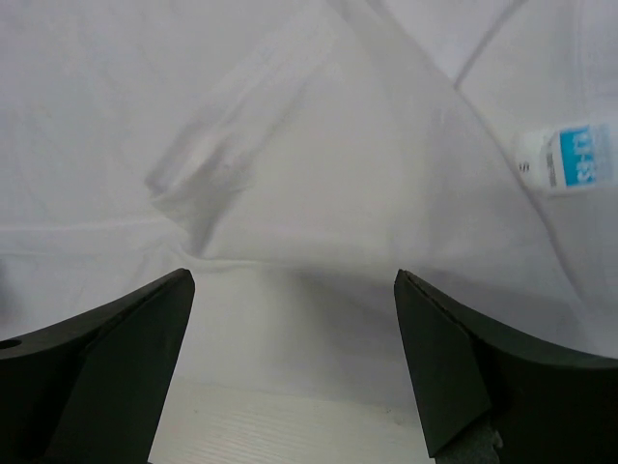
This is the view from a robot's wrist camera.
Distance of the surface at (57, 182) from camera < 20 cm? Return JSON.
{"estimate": false}

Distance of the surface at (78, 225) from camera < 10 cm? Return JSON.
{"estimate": false}

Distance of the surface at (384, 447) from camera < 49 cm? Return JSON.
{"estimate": true}

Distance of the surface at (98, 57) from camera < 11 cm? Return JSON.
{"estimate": false}

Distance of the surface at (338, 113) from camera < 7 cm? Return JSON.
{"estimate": false}

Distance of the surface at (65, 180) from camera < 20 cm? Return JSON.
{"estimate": false}

